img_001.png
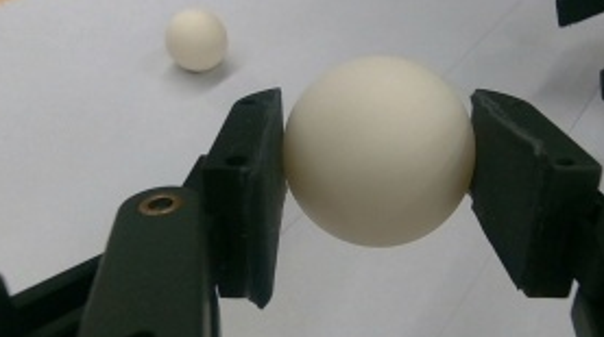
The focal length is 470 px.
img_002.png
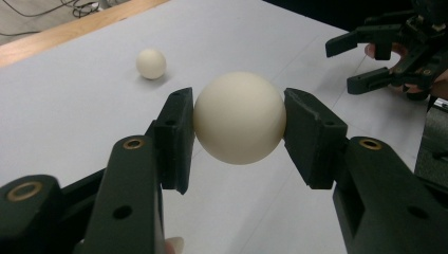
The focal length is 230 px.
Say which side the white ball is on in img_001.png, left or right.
left
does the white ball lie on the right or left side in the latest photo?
left
